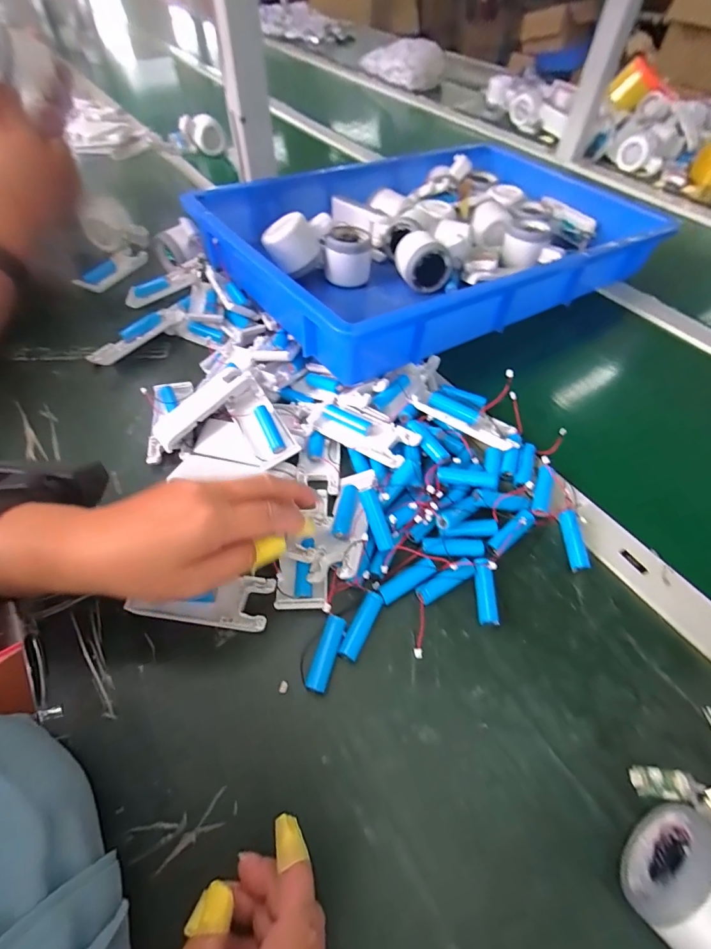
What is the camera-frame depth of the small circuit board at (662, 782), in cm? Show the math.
Edge pixels: (629, 780), (706, 789)
Real size across the view ≈ 4.7 cm
Size in the image = √((706 - 629)² + (789 - 780)²) = 78 px
Focal length ≈ 420 px
Depth = focal length × real size / size in the image = 420 × 4.7 / 78 = 25.3 cm
